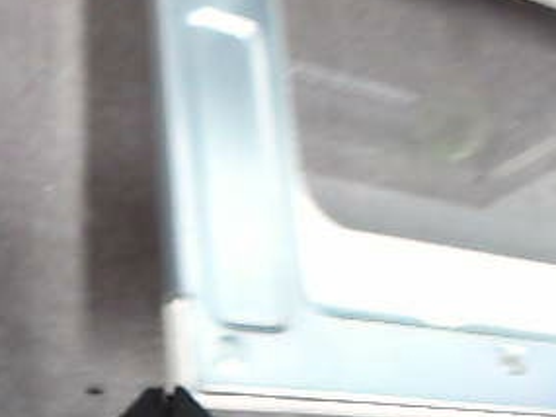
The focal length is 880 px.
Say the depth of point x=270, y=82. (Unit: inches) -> Depth: 7.8 in.
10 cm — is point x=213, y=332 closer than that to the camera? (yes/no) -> No
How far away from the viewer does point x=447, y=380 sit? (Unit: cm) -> Depth: 19.6 cm.
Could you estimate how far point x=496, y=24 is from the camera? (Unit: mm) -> Roughly 340 mm from the viewpoint.
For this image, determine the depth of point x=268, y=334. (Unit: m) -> Its depth is about 0.173 m.
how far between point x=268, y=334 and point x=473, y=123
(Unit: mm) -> Around 164 mm, point to point.
